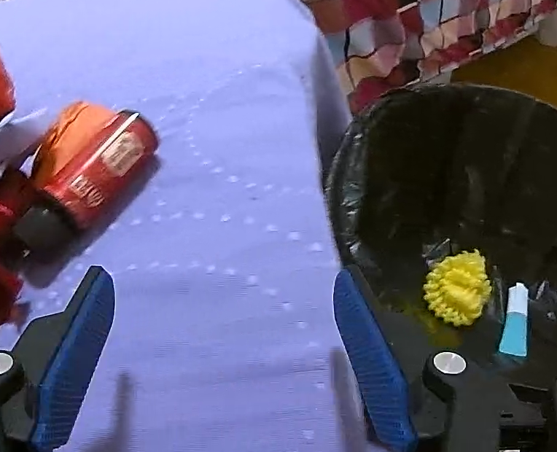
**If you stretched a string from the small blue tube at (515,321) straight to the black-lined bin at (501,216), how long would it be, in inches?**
Roughly 3.8 inches.

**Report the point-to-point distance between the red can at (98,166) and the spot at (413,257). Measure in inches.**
Roughly 11.6 inches.

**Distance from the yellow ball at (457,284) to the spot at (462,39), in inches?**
Roughly 27.5 inches.

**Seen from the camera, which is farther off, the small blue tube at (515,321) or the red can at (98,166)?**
The small blue tube.

